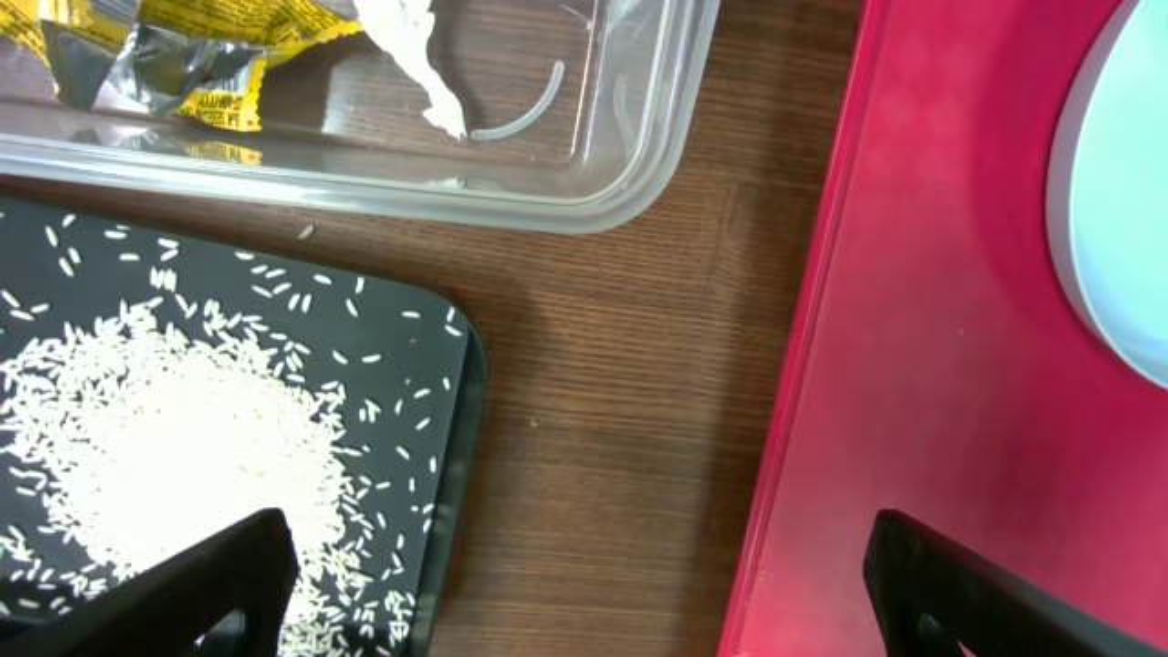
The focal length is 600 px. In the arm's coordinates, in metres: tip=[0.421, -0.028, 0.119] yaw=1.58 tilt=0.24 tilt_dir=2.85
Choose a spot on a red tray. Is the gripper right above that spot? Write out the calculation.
Red tray: pixel (913, 365)
Where the gripper would land: (558, 342)
Gap right in the image: about 0.141 m
Gap up in the image: about -0.010 m
Image right, in the arm's axes = (cos(yaw), sin(yaw)) = (cos(1.58), sin(1.58)) = (-0.009, 1.000)
Image up, in the arm's axes = (-sin(yaw), cos(yaw)) = (-1.000, -0.009)
Move = gap right * image right + gap up * image up = 0.141 * (-0.009, 1.000) + (-0.010) * (-1.000, -0.009) = (0.009, 0.141) m
Target = tip + move = (0.421, -0.028) + (0.009, 0.141) = (0.430, 0.113) m
Length of the move = sqrt(0.009^2 + 0.141^2) = 0.141 m
Lined up (within 0.02 m)? 0.141 >= 0.02, so no
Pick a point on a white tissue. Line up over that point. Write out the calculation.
White tissue: pixel (411, 53)
Where the gripper would land: (558, 342)
Gap right in the image: about -0.046 m
Gap up in the image: about 0.096 m
Image right, in the arm's axes = (cos(yaw), sin(yaw)) = (cos(1.58), sin(1.58)) = (-0.009, 1.000)
Image up, in the arm's axes = (-sin(yaw), cos(yaw)) = (-1.000, -0.009)
Move = gap right * image right + gap up * image up = -0.046 * (-0.009, 1.000) + 0.096 * (-1.000, -0.009) = (-0.096, -0.047) m
Target = tip + move = (0.421, -0.028) + (-0.096, -0.047) = (0.325, -0.075) m
Length of the move = sqrt((-0.096)^2 + (-0.047)^2) = 0.107 m
Already lined up (within 0.02 m)? 0.107 >= 0.02, so no
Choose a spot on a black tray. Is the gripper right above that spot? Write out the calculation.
Black tray: pixel (457, 455)
Where the gripper would land: (558, 342)
Gap right in the image: about -0.038 m
Gap up in the image: about -0.044 m
Image right, in the arm's axes = (cos(yaw), sin(yaw)) = (cos(1.58), sin(1.58)) = (-0.009, 1.000)
Image up, in the arm's axes = (-sin(yaw), cos(yaw)) = (-1.000, -0.009)
Move = gap right * image right + gap up * image up = -0.038 * (-0.009, 1.000) + (-0.044) * (-1.000, -0.009) = (0.044, -0.038) m
Target = tip + move = (0.421, -0.028) + (0.044, -0.038) = (0.465, -0.066) m
Length of the move = sqrt(0.044^2 + (-0.038)^2) = 0.058 m
Lined up (within 0.02 m)? 0.058 >= 0.02, so no
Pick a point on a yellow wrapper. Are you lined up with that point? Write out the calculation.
Yellow wrapper: pixel (183, 73)
Where the gripper would land: (558, 342)
Gap right in the image: about -0.109 m
Gap up in the image: about 0.087 m
Image right, in the arm's axes = (cos(yaw), sin(yaw)) = (cos(1.58), sin(1.58)) = (-0.009, 1.000)
Image up, in the arm's axes = (-sin(yaw), cos(yaw)) = (-1.000, -0.009)
Move = gap right * image right + gap up * image up = -0.109 * (-0.009, 1.000) + 0.087 * (-1.000, -0.009) = (-0.086, -0.110) m
Target = tip + move = (0.421, -0.028) + (-0.086, -0.110) = (0.335, -0.138) m
Length of the move = sqrt((-0.086)^2 + (-0.110)^2) = 0.140 m
Lined up (within 0.02 m)? 0.140 >= 0.02, so no
